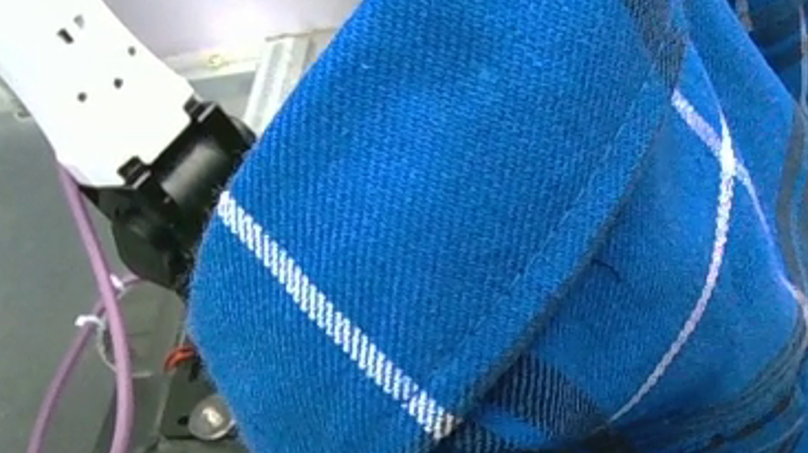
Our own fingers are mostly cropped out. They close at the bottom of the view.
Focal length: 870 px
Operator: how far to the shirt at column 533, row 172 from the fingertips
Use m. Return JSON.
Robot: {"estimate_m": 0.058}
